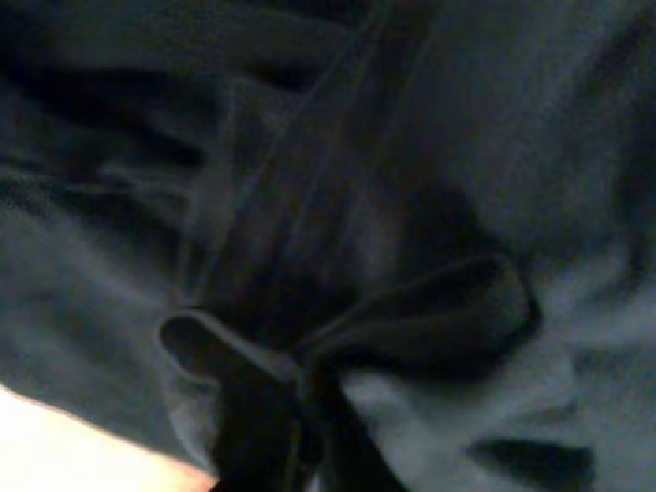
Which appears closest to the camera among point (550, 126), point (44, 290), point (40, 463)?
point (550, 126)

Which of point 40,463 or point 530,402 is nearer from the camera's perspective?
point 530,402

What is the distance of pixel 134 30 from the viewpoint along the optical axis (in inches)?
3.48

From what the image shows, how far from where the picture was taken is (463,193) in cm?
8.8

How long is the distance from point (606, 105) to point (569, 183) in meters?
0.014

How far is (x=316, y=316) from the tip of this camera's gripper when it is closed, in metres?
0.020

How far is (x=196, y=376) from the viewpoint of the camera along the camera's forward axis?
107 millimetres

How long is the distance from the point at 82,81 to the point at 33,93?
0.013 m

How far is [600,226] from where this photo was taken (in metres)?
0.084

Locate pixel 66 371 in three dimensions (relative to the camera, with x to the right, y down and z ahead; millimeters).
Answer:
(-75, 36, 123)

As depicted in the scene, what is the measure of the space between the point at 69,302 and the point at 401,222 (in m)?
0.093

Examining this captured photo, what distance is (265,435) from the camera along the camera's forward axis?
68 millimetres

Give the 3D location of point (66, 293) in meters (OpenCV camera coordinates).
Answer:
(-0.072, 0.013, 0.119)

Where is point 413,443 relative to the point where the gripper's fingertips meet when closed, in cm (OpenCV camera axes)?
(2.5, 1.4, 1.4)

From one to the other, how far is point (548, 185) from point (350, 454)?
0.061m

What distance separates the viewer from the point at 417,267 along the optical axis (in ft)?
0.312

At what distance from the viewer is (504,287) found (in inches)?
3.57

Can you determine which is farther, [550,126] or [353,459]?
[550,126]

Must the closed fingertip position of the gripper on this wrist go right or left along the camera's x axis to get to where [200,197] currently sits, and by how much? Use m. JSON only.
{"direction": "left", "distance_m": 0.025}

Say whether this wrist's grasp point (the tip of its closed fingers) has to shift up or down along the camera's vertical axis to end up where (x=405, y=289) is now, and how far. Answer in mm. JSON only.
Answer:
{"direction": "up", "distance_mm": 25}

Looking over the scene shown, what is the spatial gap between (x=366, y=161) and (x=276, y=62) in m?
0.027

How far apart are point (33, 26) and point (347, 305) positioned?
0.090 meters

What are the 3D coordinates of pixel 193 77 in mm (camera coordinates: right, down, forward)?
(-28, -35, 91)

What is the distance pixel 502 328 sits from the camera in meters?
0.093

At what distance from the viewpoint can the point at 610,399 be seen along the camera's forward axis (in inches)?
3.81

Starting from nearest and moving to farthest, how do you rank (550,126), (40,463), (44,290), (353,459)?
(353,459), (550,126), (44,290), (40,463)

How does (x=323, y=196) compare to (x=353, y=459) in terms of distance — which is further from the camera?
(x=323, y=196)
